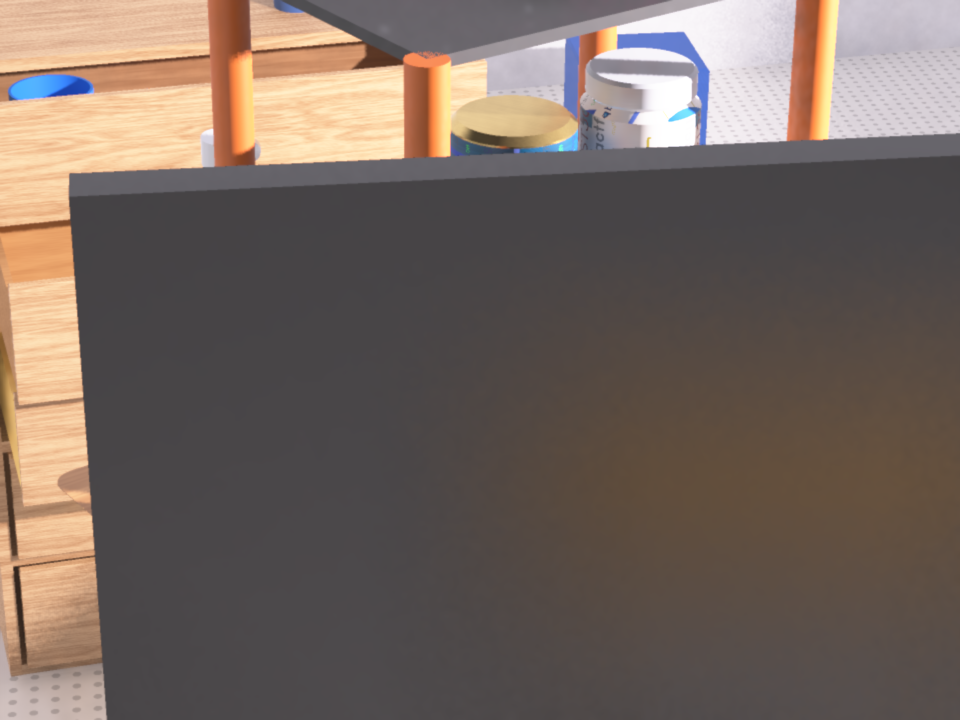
Prompt: In this image, is the spot at x=803, y=78 over 3 m away from the camera?
(1) No
(2) Yes
Response: (1)

Prompt: The spot at x=803, y=78 to the spot at x=469, y=74, how far?
(1) 2.04 m
(2) 2.96 m
(3) 4.31 m
(4) 1.40 m
Response: (4)

Prompt: How far into the scene is the spot at x=434, y=54, counting from the camera?
(1) 0.16 m
(2) 1.10 m
(3) 0.58 m
(4) 0.31 m
Response: (2)

Prompt: camera to the spot at x=498, y=29 longer than camera to the spot at x=469, y=74?
(1) No
(2) Yes
Response: (1)

Prompt: How far apart are the spot at x=498, y=29 and the spot at x=373, y=28 in real space, point to point?
(1) 0.06 m
(2) 0.09 m
Response: (1)

